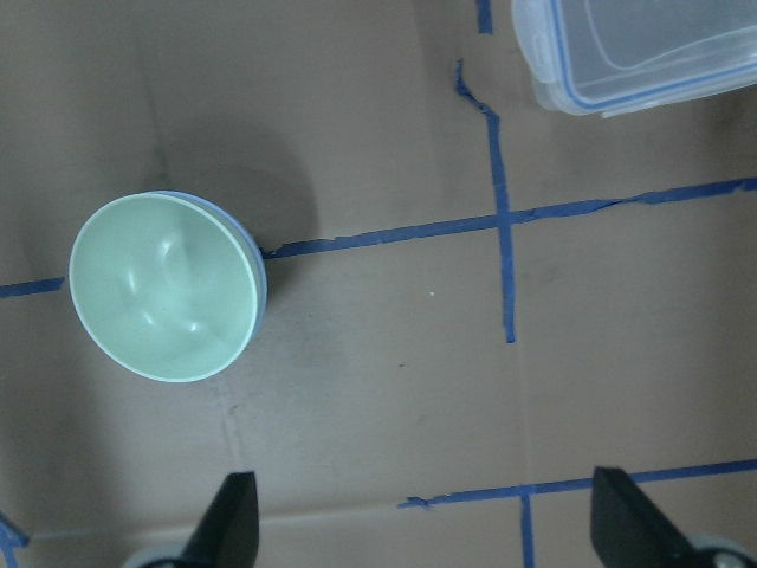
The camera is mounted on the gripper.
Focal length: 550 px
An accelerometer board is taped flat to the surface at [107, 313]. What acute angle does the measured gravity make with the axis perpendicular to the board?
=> 66 deg
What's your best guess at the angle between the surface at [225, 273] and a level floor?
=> 17 deg
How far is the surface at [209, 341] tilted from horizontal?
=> 62 deg
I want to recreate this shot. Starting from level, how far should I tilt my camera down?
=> 76 deg
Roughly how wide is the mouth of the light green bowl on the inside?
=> 12.5 centimeters
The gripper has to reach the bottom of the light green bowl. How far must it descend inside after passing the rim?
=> 6.2 centimeters
